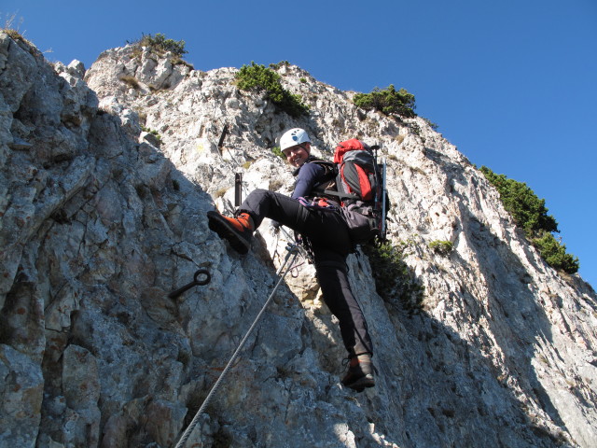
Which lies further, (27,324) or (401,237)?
(401,237)

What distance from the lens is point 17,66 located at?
5.97 meters

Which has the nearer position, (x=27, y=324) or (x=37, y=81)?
(x=27, y=324)

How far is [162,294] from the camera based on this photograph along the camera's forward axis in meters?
6.01

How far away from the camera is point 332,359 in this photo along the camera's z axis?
25.2ft

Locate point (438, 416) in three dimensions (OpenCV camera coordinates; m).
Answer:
(3.12, 4.29, 10.39)

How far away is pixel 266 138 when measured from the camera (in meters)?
16.5

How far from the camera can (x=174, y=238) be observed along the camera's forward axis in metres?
7.03

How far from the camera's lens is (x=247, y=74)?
18.0 meters

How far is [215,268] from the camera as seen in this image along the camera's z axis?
21.9 ft

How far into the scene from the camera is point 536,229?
1021 inches

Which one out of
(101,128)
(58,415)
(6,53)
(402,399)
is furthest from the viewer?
(402,399)

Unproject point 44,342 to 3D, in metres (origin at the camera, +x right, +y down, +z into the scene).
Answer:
(-2.29, 1.06, 4.20)

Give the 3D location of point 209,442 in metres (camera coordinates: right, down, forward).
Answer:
(-0.94, 2.32, 4.95)

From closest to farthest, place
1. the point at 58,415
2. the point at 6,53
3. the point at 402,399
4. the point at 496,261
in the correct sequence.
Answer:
the point at 58,415
the point at 6,53
the point at 402,399
the point at 496,261

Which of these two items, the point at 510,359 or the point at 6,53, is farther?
the point at 510,359

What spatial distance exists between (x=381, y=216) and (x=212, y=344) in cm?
303

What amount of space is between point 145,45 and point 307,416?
17.1m

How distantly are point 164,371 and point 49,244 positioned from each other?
1882mm

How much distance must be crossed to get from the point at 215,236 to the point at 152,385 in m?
2.71

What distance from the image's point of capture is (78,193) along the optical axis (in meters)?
5.86

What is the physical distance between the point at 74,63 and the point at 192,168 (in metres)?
3.35

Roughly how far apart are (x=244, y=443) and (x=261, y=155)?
28.2ft
